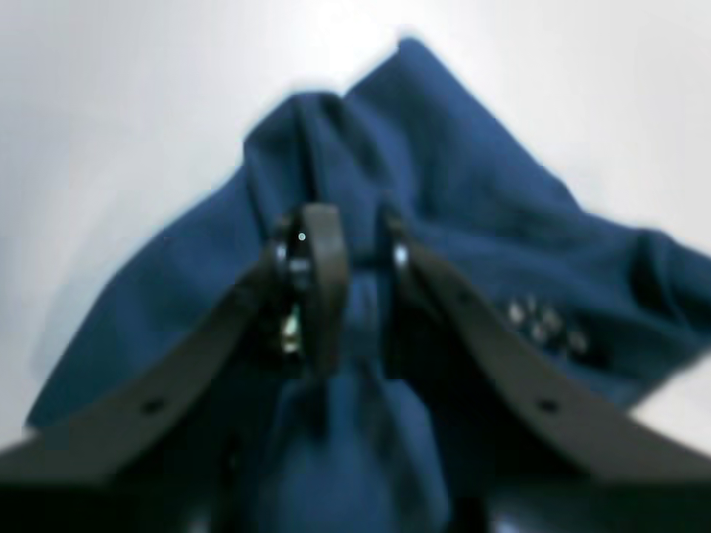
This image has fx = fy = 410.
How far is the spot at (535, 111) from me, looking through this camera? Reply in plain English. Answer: In camera coordinates, the spot at (535, 111) has a depth of 186 mm.
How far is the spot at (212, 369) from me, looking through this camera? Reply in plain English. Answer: In camera coordinates, the spot at (212, 369) has a depth of 65 mm.
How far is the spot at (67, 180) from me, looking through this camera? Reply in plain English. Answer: In camera coordinates, the spot at (67, 180) has a depth of 173 mm.
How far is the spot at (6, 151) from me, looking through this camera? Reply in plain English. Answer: In camera coordinates, the spot at (6, 151) has a depth of 171 mm.
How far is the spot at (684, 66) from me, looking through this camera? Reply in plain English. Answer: In camera coordinates, the spot at (684, 66) has a depth of 190 mm.
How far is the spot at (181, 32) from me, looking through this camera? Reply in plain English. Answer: In camera coordinates, the spot at (181, 32) has a depth of 175 mm.
